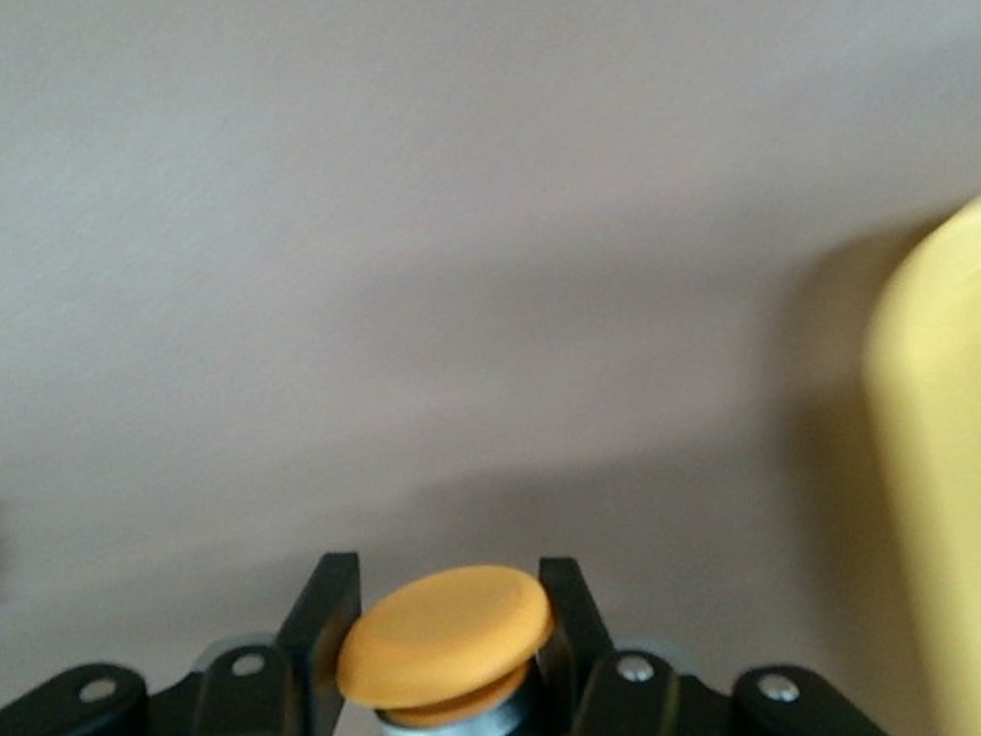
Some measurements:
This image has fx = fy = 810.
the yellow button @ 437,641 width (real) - 1.4 in
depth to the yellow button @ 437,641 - 5.1 in
